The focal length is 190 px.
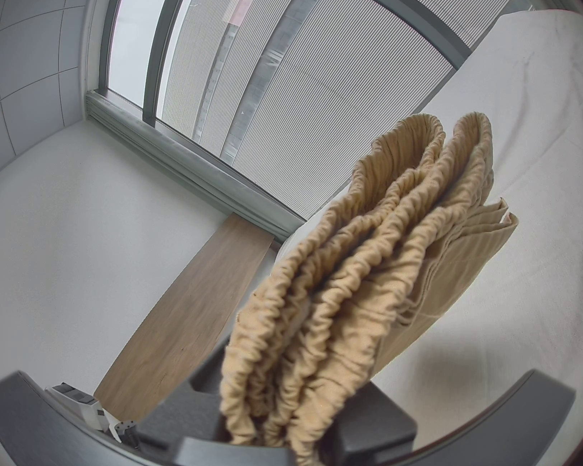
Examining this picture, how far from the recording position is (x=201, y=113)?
1.080 meters

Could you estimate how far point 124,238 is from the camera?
36.35 inches

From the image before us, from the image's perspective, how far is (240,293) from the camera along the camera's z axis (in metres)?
1.082

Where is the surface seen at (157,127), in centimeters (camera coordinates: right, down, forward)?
(-107.6, -86.3, 115.0)

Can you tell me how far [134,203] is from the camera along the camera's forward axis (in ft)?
3.496

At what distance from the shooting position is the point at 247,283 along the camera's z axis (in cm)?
114.2

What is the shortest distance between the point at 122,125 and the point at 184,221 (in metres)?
1.078

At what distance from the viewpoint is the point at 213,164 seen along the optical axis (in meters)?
1.243

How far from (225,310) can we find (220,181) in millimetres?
849

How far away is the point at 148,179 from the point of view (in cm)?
121.8

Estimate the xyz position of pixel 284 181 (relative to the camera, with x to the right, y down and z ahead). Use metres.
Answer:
(-0.044, -0.353, 1.259)

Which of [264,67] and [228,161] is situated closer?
[264,67]

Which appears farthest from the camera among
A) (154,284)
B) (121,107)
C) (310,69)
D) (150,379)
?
(121,107)

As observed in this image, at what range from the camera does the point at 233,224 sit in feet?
4.407

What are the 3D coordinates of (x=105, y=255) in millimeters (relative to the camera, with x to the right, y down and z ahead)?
(-1122, 151, 802)

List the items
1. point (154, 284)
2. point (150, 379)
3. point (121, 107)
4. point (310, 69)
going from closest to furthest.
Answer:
point (150, 379), point (310, 69), point (154, 284), point (121, 107)

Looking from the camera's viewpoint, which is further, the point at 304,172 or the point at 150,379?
the point at 304,172

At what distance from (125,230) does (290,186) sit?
1.176 m

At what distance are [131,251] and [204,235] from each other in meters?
0.512

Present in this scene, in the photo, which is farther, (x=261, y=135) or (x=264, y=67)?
(x=261, y=135)

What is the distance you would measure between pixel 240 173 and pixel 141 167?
903 millimetres

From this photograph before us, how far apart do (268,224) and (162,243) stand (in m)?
0.761

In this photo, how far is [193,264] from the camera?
1034 millimetres
